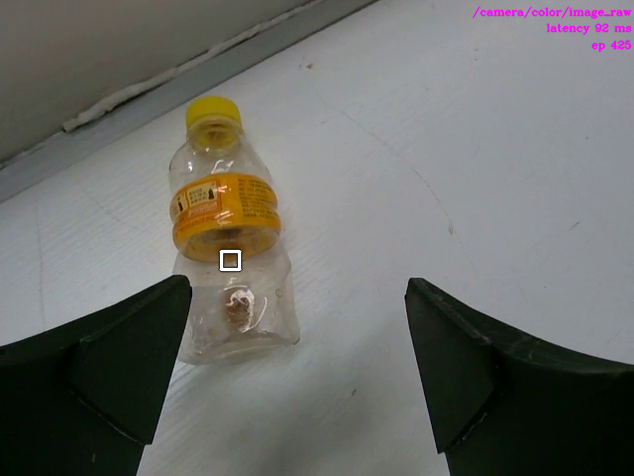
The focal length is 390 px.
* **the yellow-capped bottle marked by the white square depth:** 21.0cm
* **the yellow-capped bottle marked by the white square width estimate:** 5.5cm
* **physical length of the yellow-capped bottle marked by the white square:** 15.0cm
